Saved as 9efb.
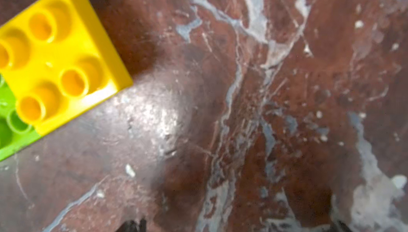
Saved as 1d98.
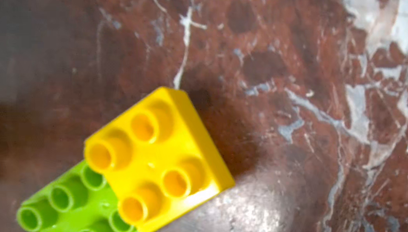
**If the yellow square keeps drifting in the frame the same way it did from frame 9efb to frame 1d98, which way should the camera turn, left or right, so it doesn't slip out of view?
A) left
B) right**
B) right

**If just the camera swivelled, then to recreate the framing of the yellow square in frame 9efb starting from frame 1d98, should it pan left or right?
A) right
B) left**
A) right

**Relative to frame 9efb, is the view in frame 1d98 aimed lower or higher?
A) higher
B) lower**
A) higher

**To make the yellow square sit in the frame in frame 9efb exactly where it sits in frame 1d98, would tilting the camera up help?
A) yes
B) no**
A) yes

